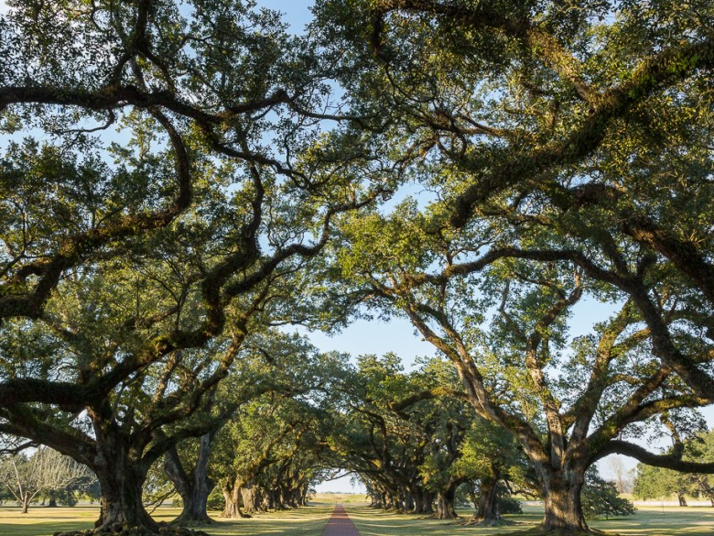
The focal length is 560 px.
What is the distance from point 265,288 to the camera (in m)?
18.1

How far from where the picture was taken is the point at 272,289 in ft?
64.4

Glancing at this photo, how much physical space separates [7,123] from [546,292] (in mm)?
17742

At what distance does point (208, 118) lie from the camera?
10184 mm

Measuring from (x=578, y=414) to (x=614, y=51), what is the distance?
47.1ft

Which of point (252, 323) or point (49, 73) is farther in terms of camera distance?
point (252, 323)

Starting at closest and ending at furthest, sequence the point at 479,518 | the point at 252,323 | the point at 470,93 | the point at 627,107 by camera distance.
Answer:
the point at 627,107 < the point at 470,93 < the point at 252,323 < the point at 479,518

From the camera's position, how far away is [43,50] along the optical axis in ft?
31.9

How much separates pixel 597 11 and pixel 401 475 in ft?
138

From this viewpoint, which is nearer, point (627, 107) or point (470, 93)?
point (627, 107)

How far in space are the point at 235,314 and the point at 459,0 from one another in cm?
1375

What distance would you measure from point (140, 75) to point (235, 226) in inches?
187

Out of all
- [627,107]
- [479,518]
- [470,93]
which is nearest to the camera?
[627,107]

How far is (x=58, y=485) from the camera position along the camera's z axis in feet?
191

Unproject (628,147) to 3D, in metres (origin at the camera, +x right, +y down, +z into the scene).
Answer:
(5.14, -2.27, 10.70)

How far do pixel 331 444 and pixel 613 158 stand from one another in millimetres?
33588

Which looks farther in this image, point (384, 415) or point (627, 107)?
point (384, 415)

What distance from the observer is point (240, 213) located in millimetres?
14604

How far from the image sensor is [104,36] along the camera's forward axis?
9.77 metres

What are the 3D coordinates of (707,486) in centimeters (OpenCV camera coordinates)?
(4995, 3114, 7951)

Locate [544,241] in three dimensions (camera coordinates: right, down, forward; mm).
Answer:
(5148, -721, 15442)

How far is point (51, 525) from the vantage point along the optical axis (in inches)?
1260

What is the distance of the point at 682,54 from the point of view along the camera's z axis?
287 inches
